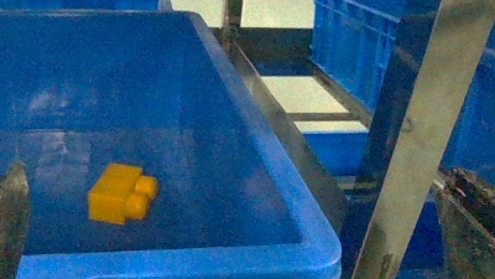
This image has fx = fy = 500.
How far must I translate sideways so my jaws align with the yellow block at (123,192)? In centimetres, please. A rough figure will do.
7 cm left
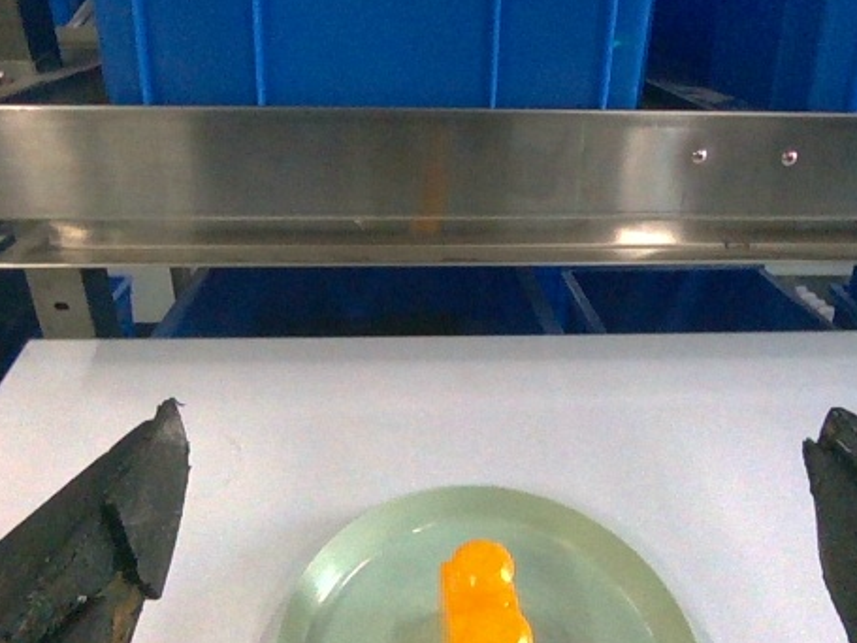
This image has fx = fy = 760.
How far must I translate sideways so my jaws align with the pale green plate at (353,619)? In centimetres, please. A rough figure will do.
4 cm left
